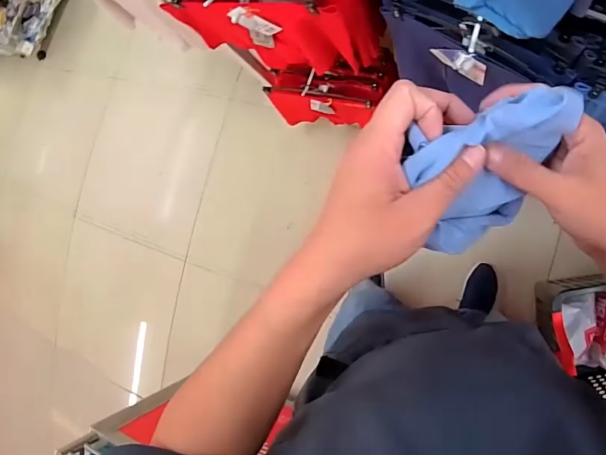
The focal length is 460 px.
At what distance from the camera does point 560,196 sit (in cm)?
26.1

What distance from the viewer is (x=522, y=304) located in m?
1.297

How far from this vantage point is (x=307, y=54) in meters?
0.807

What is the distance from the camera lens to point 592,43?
51.4 cm

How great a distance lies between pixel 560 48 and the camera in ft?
1.823

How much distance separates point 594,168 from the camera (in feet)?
0.833

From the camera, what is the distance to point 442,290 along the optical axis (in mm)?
1337

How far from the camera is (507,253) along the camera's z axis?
1.296 m

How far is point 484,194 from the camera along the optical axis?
0.306 meters

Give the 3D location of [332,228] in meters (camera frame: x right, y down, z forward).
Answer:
(0.018, 0.000, 0.284)
